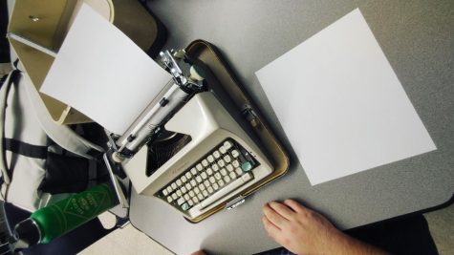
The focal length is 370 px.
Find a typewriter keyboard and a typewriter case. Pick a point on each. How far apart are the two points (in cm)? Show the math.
Typewriter keyboard: at (210, 178), depth ≈ 75.6 cm
Typewriter case: at (243, 105), depth ≈ 73.8 cm
Offset across the image ≈ 16.3 cm
Depth offset = 75.6 - 73.8 = 1.8 cm
Distance = sqrt(offset across the image^2 + depth offset^2) = sqrt(16.3^2 + 1.8^2) = 16.4 cm
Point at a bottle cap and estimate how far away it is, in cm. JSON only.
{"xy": [27, 233], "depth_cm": 82.2}
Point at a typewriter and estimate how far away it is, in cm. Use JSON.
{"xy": [190, 144], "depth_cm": 68.2}
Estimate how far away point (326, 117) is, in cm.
67.2
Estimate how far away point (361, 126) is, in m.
0.641
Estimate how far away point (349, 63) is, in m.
0.647
